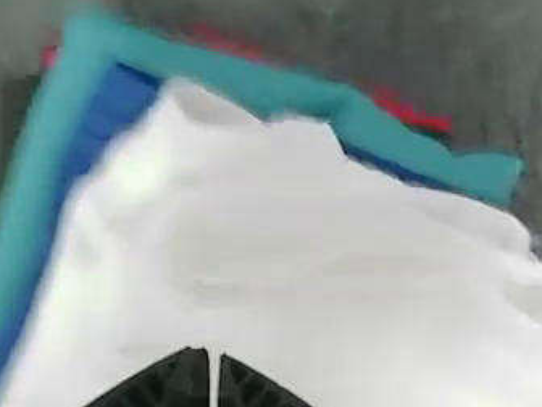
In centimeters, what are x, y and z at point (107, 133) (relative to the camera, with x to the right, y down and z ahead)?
(-4.6, -1.9, 20.4)

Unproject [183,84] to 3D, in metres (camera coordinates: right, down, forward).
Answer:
(-0.024, -0.033, 0.204)

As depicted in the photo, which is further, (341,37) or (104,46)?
(341,37)

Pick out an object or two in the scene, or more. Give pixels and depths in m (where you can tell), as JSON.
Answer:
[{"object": "white shirt", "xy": [342, 285]}, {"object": "teal shirt", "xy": [28, 210], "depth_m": 0.201}, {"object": "blue shirt", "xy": [97, 125], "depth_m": 0.203}]

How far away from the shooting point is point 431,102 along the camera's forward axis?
0.28 meters

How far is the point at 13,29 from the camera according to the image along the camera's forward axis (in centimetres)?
24.5

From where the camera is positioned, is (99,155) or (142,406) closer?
(142,406)

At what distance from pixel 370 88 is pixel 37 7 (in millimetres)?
119

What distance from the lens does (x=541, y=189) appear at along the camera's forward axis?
0.28 metres

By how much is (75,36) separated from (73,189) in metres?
0.04

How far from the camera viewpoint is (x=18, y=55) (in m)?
0.24

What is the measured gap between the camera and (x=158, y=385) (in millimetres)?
121

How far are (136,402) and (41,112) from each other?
0.366 feet

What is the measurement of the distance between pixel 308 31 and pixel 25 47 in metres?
0.10

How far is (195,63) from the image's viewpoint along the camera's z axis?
0.21 meters

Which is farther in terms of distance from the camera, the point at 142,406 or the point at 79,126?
the point at 79,126

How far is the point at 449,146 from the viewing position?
27.7 centimetres

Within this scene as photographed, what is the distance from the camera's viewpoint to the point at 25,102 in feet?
0.81
